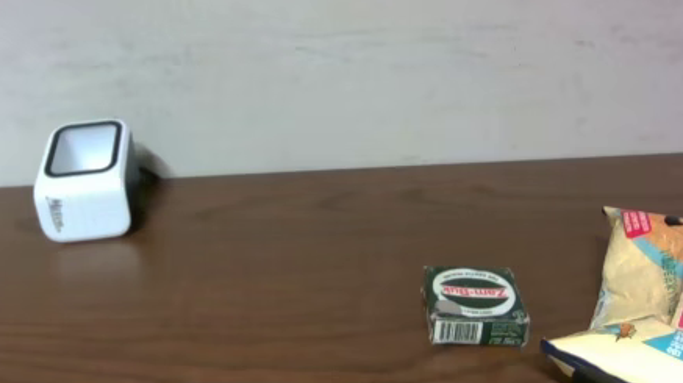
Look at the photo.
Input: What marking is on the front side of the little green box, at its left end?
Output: There is a barcode with black lines on a white background.
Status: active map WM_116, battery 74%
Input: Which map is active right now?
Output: WM_116
Input: Give the depth of the small dark green packet @ 479,308 relative to the camera.
Output: 13.4 inches
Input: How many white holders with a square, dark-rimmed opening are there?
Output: Just one.
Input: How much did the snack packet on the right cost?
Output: I can't tell from the photo.
Input: Across, is the small dark green packet @ 479,308 bigger than 5 inches?
Output: No
